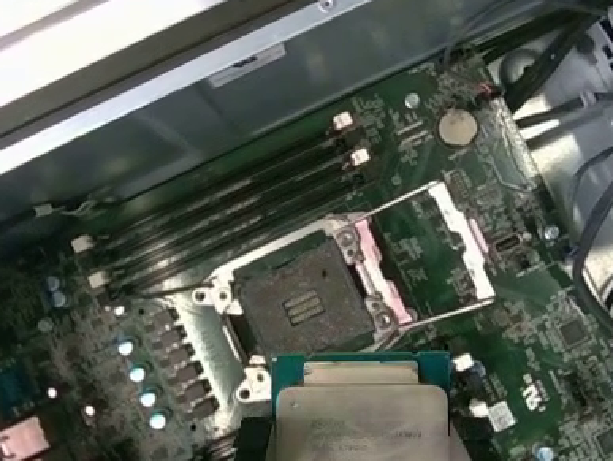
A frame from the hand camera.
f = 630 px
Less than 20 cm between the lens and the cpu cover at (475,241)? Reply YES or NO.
NO.
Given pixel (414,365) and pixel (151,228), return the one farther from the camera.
Pixel (151,228).
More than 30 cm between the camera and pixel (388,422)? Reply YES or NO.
NO.
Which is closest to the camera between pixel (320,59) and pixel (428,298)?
Pixel (320,59).
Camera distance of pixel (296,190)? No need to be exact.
33 cm.
